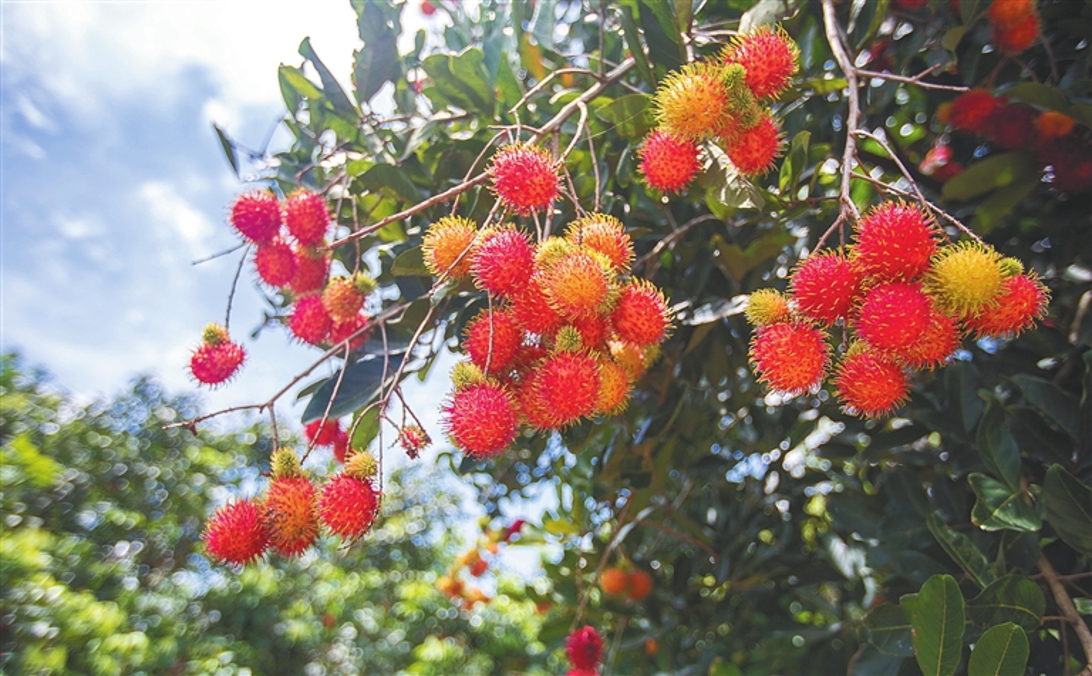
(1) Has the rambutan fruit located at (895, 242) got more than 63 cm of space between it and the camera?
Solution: No
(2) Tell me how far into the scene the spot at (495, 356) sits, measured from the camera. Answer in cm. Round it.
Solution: 47
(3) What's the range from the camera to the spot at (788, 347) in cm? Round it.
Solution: 42
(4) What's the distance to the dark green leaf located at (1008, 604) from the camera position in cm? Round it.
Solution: 45
